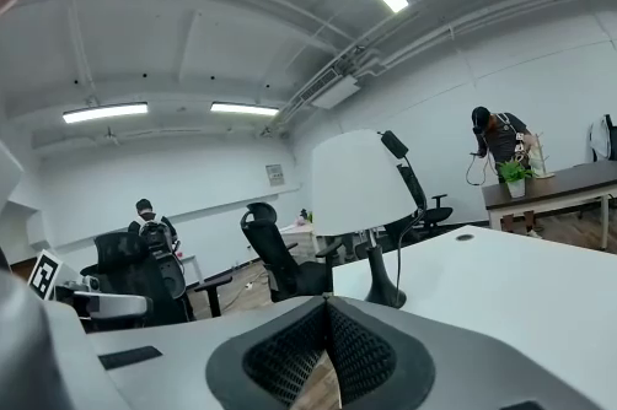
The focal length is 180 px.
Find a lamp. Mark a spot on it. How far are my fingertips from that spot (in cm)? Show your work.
Where the fingertips would meet: pixel (315, 294), depth ≈ 10.7 cm
Lamp: pixel (361, 192), depth ≈ 30.4 cm
Forward = object depth − fingertip depth = 30.4 − 10.7 = 19.7 cm
Right of the fingertips ≈ 6.5 cm
Down from the fingertips ≈ -7.8 cm
Straight-line distance = √(forward² + right² + down²) = √(19.7² + 6.5² + (-7.8)²) = 22.2 cm
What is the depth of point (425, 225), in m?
2.40
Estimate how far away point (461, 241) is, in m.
0.57
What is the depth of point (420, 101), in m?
2.70
